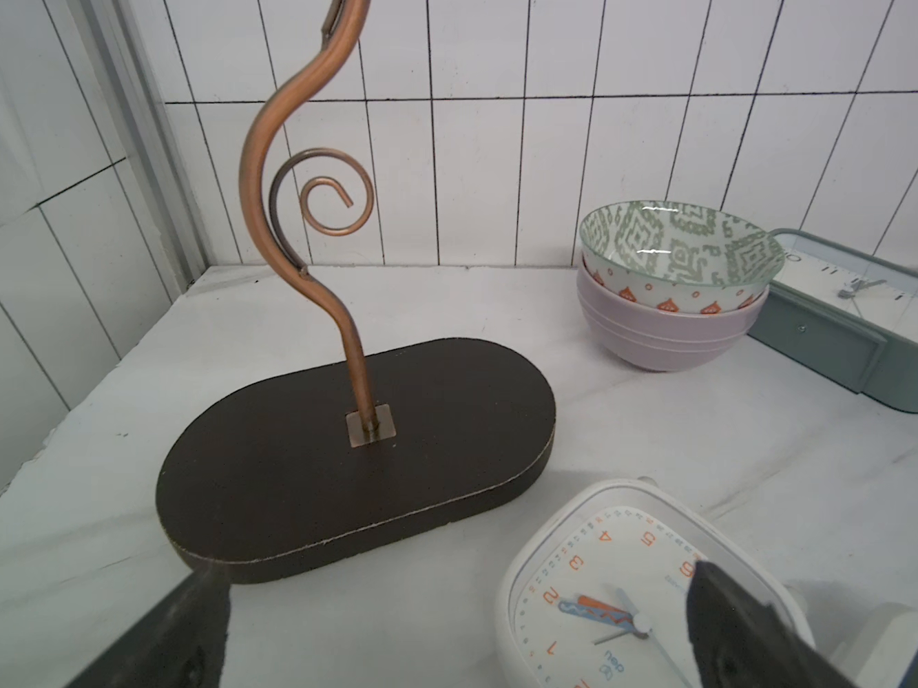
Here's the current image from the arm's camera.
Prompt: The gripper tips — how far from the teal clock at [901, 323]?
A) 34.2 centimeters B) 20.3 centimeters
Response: A

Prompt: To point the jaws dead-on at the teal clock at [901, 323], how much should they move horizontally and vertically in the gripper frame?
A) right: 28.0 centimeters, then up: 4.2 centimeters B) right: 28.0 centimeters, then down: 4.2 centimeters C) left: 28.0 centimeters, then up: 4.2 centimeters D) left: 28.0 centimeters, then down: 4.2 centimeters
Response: B

